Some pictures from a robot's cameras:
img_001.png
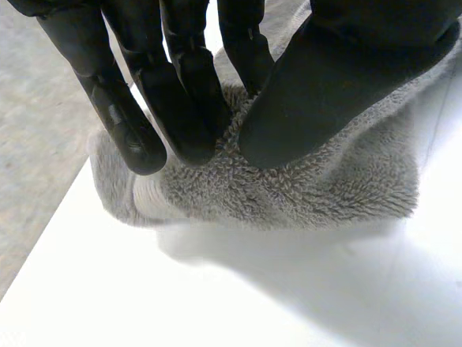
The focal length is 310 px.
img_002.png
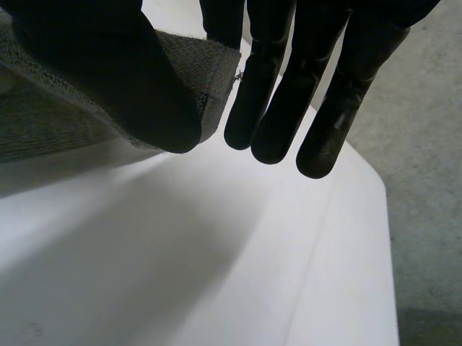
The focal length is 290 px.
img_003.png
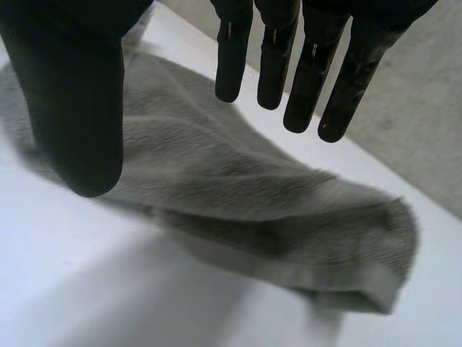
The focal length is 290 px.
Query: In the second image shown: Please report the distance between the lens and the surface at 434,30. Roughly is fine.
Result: 0.53 metres
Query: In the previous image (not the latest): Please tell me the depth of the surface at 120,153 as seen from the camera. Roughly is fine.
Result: 0.22 metres
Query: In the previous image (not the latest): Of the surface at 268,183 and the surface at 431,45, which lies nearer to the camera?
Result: The surface at 268,183
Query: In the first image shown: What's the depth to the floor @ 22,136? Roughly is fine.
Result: 0.50 metres
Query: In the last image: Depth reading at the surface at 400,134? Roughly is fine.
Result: 0.60 metres
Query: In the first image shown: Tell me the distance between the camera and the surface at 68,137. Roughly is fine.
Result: 0.55 metres
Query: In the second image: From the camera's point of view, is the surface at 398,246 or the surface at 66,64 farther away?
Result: The surface at 398,246
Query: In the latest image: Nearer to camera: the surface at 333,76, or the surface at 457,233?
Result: The surface at 457,233
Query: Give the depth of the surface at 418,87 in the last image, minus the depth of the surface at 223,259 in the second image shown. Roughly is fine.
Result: 0.34 metres
